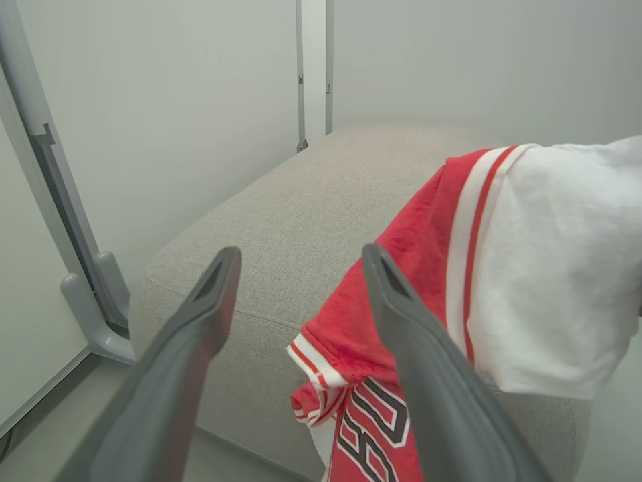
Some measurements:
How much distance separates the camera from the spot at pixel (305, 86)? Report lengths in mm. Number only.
1425
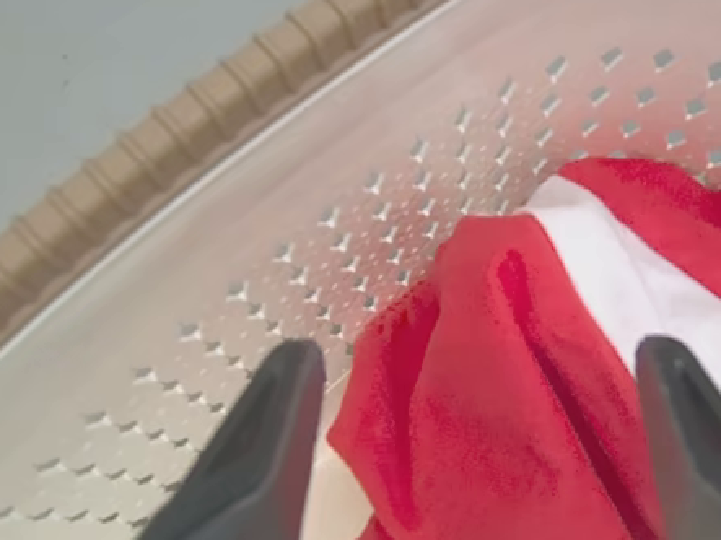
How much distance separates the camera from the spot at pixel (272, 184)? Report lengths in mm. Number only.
171
